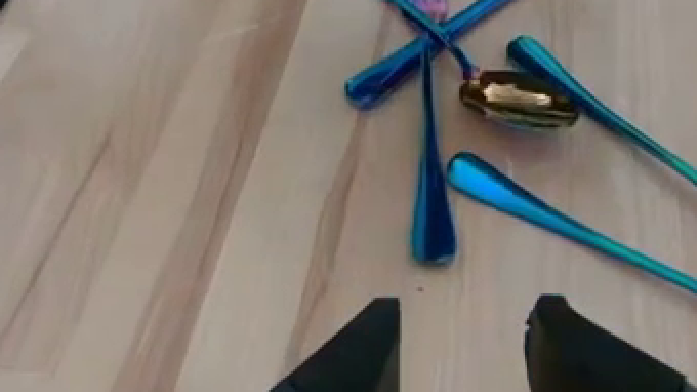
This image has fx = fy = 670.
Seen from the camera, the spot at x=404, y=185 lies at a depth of 29.1 cm.
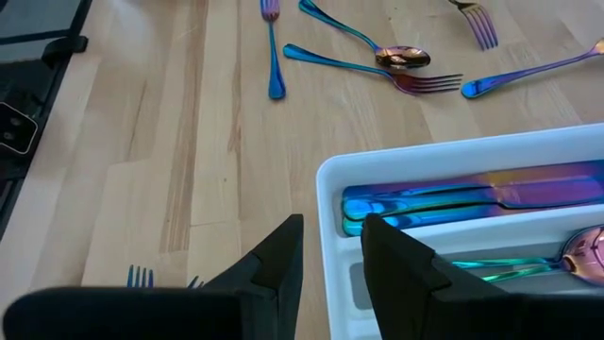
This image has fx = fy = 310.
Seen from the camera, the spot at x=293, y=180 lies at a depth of 28.9 cm.
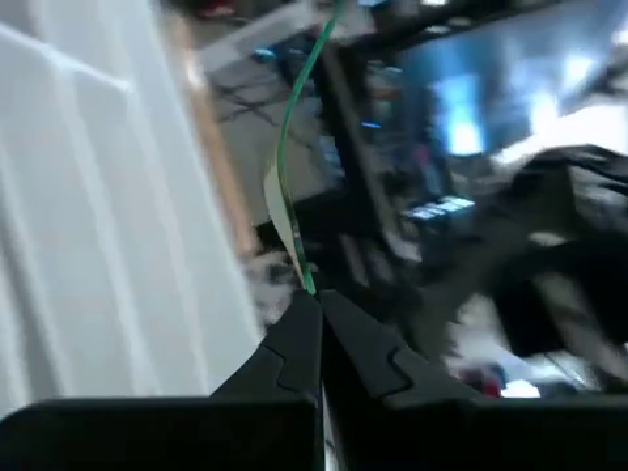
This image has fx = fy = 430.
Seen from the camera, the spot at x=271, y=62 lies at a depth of 317.7 cm.
